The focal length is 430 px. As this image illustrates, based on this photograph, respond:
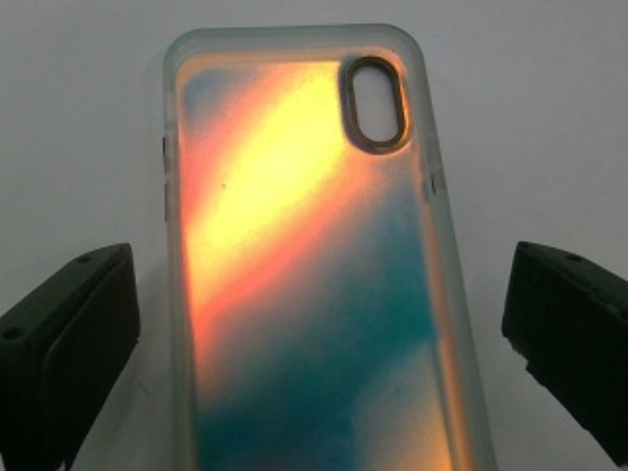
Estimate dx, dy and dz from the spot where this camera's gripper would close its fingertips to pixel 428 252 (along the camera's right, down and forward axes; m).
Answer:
(0.032, -0.003, 0.010)

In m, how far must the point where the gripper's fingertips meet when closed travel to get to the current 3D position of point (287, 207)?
0.018

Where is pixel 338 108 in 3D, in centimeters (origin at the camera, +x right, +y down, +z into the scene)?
(0.7, -3.8, 12.9)

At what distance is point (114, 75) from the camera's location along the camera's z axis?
12.1 centimetres

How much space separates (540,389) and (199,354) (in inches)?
3.61

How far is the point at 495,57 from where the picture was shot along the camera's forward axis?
0.471ft

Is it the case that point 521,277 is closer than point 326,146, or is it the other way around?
point 521,277

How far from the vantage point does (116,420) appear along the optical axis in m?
0.100

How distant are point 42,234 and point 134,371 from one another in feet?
0.145

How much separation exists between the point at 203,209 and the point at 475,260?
7.8cm

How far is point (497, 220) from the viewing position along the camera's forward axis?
0.130m

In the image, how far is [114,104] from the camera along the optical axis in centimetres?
11.8

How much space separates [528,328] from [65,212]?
114mm

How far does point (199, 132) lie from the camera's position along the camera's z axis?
0.121 m

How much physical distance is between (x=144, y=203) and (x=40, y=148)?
3.3 cm

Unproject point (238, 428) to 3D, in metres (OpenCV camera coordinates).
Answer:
(-0.019, 0.048, 0.104)

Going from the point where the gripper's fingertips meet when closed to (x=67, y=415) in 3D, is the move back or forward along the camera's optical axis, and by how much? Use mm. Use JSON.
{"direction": "back", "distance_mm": 51}

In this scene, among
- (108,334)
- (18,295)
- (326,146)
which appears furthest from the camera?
(326,146)

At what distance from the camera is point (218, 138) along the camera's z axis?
12.1 centimetres

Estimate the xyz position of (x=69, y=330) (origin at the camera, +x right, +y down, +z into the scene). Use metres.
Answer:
(-0.038, 0.015, 0.063)

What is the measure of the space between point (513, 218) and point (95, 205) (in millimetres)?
119

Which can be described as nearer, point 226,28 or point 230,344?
point 230,344

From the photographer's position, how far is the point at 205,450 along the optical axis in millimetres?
102

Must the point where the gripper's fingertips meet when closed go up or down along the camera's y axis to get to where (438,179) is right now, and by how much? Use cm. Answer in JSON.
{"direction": "up", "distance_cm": 2.4}

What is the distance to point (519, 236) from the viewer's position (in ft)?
0.425

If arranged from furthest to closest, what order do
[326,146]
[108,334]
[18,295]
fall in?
[326,146], [18,295], [108,334]
